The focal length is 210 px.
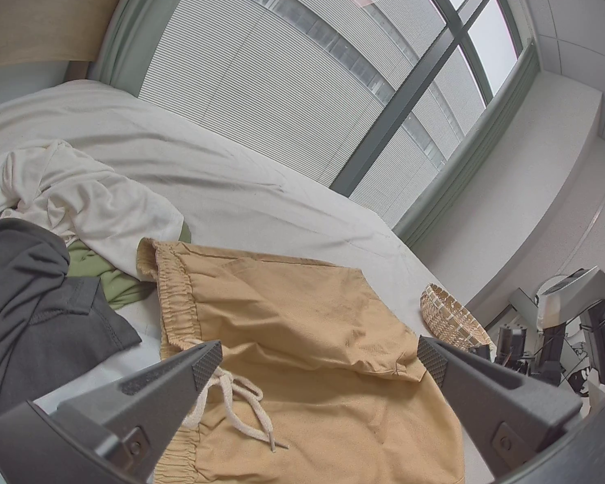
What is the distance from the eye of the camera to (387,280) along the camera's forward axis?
0.612 metres

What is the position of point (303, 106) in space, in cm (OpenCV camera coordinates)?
(0.0, -77.8, 108.6)

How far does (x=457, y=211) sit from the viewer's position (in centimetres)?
168.5

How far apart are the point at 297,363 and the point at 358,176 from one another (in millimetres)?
1362

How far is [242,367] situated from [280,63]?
127.7 centimetres

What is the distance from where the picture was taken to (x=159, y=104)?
32.06 inches

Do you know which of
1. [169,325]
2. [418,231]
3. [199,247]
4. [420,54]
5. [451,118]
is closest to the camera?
[169,325]

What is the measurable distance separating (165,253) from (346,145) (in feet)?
4.548

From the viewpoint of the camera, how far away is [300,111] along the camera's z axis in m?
1.098

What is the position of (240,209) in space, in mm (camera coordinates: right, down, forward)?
(-136, -70, 453)

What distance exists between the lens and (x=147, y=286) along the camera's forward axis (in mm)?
206

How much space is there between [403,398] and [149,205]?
47.8 centimetres

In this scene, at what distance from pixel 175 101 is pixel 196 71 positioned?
178 mm

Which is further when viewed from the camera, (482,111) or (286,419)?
(482,111)

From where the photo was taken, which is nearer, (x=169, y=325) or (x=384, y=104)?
(x=169, y=325)

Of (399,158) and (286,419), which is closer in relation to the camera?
(286,419)

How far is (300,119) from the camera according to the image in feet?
3.695

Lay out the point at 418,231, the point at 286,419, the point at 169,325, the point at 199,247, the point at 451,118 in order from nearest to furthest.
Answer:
the point at 169,325 → the point at 286,419 → the point at 199,247 → the point at 451,118 → the point at 418,231

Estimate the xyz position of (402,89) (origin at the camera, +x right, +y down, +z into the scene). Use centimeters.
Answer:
(65.3, -101.6, 111.3)

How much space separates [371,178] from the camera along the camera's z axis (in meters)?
1.438

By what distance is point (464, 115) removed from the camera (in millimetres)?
1269

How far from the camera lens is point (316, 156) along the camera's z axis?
1316 millimetres

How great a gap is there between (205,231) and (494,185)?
2252mm
